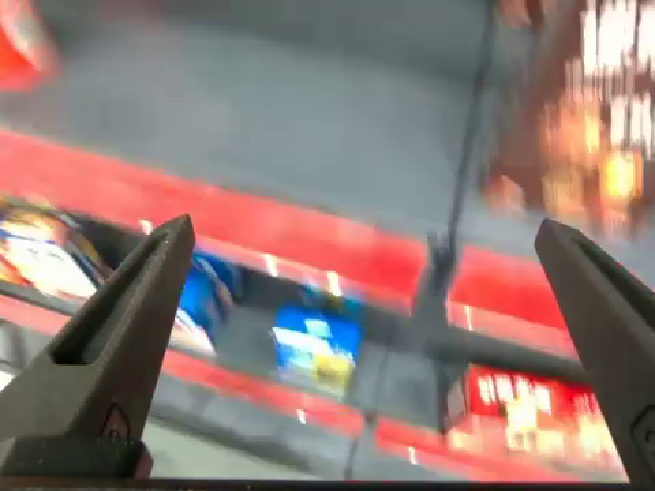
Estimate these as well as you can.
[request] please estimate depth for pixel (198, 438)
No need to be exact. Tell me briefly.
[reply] Estimated at 87 cm.
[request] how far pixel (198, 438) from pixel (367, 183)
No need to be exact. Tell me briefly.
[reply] approx 79 cm
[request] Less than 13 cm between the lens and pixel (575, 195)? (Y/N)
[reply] N.
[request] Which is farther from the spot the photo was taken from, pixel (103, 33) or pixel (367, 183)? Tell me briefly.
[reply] Farther: pixel (103, 33)
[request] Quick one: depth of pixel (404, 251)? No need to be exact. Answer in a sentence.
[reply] The depth is 24 cm.
